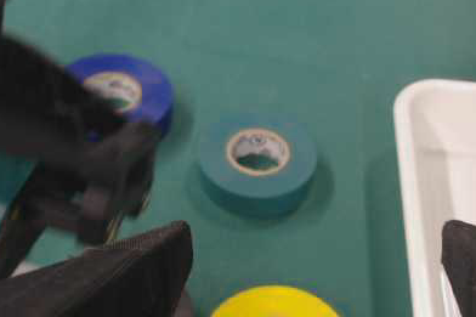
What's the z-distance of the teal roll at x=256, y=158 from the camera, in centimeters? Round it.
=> around 48cm
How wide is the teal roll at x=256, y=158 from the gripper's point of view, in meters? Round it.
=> around 0.07m
